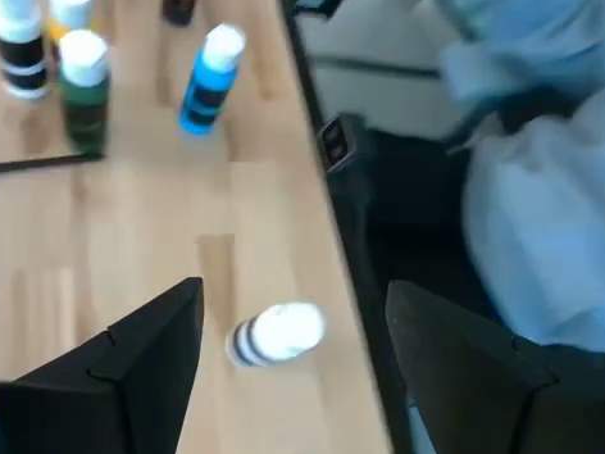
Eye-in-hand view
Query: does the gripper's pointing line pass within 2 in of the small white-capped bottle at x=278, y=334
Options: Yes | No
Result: No
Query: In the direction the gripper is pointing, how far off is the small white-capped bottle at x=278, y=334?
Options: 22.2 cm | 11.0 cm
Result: 11.0 cm
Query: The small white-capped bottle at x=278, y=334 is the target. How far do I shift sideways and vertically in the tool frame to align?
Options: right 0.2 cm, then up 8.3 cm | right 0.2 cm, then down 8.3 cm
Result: right 0.2 cm, then down 8.3 cm
